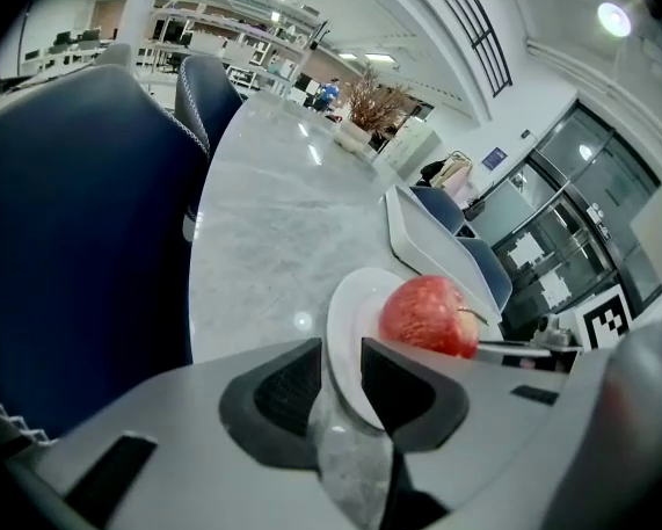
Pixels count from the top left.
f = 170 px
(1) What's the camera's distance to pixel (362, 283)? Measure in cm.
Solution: 18 centimetres
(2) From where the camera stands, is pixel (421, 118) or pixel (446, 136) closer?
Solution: pixel (446, 136)
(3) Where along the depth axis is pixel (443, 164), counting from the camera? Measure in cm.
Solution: 267 centimetres
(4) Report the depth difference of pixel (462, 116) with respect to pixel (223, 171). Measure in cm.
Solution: 237 centimetres
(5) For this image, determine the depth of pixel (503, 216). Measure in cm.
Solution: 239 centimetres
